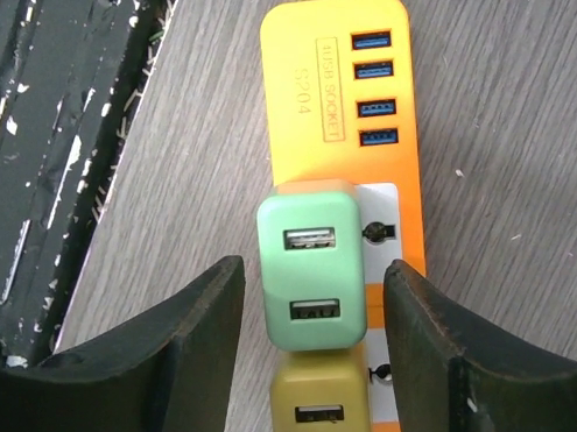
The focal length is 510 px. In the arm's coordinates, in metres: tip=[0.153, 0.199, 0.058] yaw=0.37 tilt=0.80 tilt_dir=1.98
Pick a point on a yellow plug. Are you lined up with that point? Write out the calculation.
Yellow plug: pixel (321, 415)
Going straight down, the gripper lands at: (310, 269)
Offset right in the image ≈ 0.004 m
Offset up in the image ≈ -0.033 m
Image right, in the arm's axes = (cos(yaw), sin(yaw)) = (cos(0.37), sin(0.37)) = (0.932, 0.362)
Image up, in the arm's axes = (-sin(yaw), cos(yaw)) = (-0.362, 0.932)
Move = offset right * image right + offset up * image up = 0.004 * (0.932, 0.362) + (-0.033) * (-0.362, 0.932) = (0.016, -0.029) m
Goal = tip + move = (0.153, 0.199) + (0.016, -0.029) = (0.169, 0.170) m
Length of the move = sqrt(0.016^2 + (-0.029)^2) = 0.033 m
Lined up (within 0.02 m)? 0.033 >= 0.02, so no
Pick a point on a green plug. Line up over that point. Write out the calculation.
Green plug: pixel (310, 211)
Going straight down, the gripper lands at: (310, 269)
Offset right in the image ≈ 0.002 m
Offset up in the image ≈ 0.020 m
Image right, in the arm's axes = (cos(yaw), sin(yaw)) = (cos(0.37), sin(0.37)) = (0.932, 0.362)
Image up, in the arm's axes = (-sin(yaw), cos(yaw)) = (-0.362, 0.932)
Move = offset right * image right + offset up * image up = 0.002 * (0.932, 0.362) + 0.020 * (-0.362, 0.932) = (-0.005, 0.019) m
Goal = tip + move = (0.153, 0.199) + (-0.005, 0.019) = (0.148, 0.218) m
Length of the move = sqrt((-0.005)^2 + 0.019^2) = 0.01965 m
Lined up before moving (within 0.02 m)? 0.01965 < 0.02, so yes
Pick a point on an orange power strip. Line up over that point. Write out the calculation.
Orange power strip: pixel (335, 40)
Going straight down, the gripper lands at: (310, 269)
Offset right in the image ≈ 0.007 m
Offset up in the image ≈ 0.071 m
Image right, in the arm's axes = (cos(yaw), sin(yaw)) = (cos(0.37), sin(0.37)) = (0.932, 0.362)
Image up, in the arm's axes = (-sin(yaw), cos(yaw)) = (-0.362, 0.932)
Move = offset right * image right + offset up * image up = 0.007 * (0.932, 0.362) + 0.071 * (-0.362, 0.932) = (-0.019, 0.069) m
Goal = tip + move = (0.153, 0.199) + (-0.019, 0.069) = (0.134, 0.268) m
Length of the move = sqrt((-0.019)^2 + 0.069^2) = 0.072 m
Lined up before moving (within 0.02 m)? 0.072 >= 0.02, so no
